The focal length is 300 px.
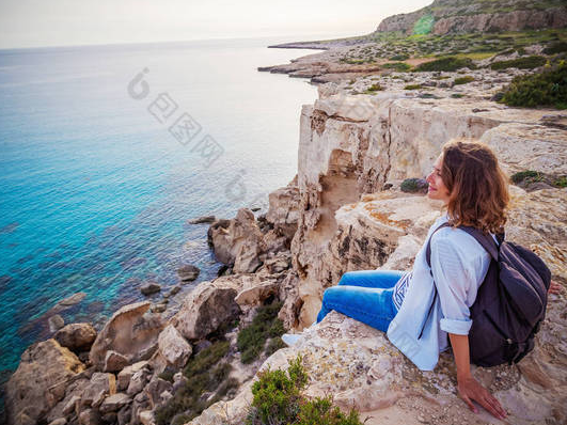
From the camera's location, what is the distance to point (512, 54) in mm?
32118

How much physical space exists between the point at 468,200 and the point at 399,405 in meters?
2.50

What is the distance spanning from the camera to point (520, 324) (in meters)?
3.23

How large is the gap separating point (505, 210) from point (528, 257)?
763mm

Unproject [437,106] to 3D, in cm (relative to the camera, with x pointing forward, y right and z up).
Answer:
(1444, 712, 494)

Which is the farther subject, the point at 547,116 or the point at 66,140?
the point at 66,140

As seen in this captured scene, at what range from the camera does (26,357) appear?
57.2ft

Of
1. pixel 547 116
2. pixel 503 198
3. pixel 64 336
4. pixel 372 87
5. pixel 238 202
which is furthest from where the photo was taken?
pixel 238 202

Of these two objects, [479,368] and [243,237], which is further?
[243,237]

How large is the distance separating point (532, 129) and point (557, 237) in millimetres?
6667

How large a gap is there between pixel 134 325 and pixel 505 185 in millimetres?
21551

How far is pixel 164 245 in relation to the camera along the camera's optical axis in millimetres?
30045

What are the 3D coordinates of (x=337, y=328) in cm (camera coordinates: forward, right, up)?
(468, 82, -178)

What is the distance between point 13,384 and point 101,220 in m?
20.7

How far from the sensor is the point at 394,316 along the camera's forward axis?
4.12m

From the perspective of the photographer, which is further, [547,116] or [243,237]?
[243,237]

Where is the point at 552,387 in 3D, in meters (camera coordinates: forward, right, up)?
(3.61, 3.07, -2.00)

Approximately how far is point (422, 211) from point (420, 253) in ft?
21.7

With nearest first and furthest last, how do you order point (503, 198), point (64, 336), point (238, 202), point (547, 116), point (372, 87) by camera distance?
point (503, 198) → point (547, 116) → point (64, 336) → point (372, 87) → point (238, 202)

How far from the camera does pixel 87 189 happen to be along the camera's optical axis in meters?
40.1

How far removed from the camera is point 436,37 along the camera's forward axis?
255ft

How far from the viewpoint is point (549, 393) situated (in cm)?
355

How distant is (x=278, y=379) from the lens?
3.96 metres
